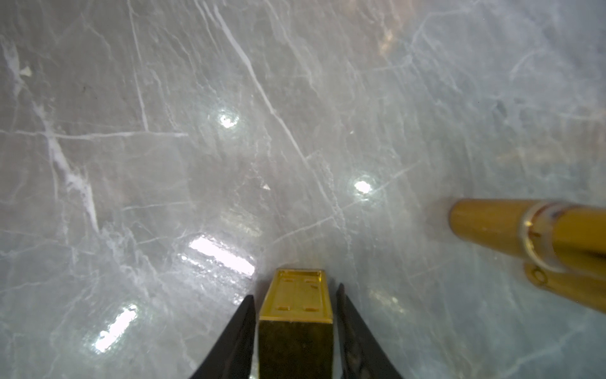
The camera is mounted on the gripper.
estimated depth of the point at (412,256): 97mm.
more distant of the point at (275,295) / the point at (158,27): The point at (158,27).
camera-to-point at (507,342) distance: 94mm.
the point at (85,64) depth from viewpoint: 108mm.
